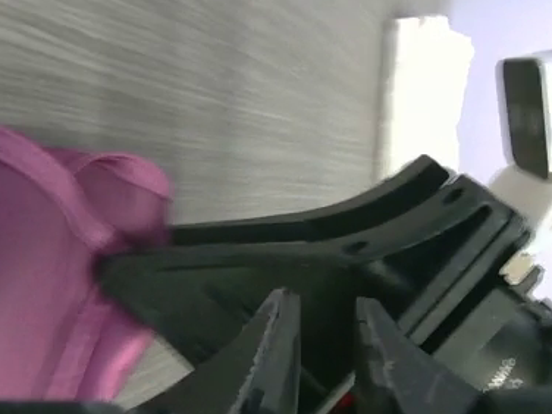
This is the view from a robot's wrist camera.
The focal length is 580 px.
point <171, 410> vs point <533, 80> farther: point <533, 80>
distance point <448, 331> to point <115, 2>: 6.0 inches
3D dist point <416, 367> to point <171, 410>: 1.6 inches
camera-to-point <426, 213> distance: 6.6 inches
